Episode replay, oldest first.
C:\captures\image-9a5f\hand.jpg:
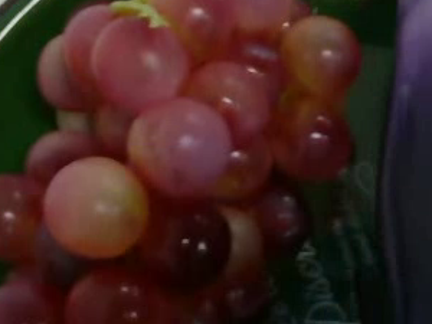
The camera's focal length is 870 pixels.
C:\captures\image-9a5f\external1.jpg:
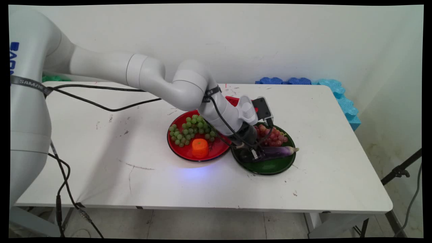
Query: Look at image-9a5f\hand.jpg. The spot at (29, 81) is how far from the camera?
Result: 23.8 centimetres
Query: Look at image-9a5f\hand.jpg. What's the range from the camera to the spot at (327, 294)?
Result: 23.0 centimetres
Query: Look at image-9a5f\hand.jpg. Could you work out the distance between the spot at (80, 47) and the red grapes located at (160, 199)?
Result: 4.3 centimetres
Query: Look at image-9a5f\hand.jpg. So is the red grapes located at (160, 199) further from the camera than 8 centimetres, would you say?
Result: Yes
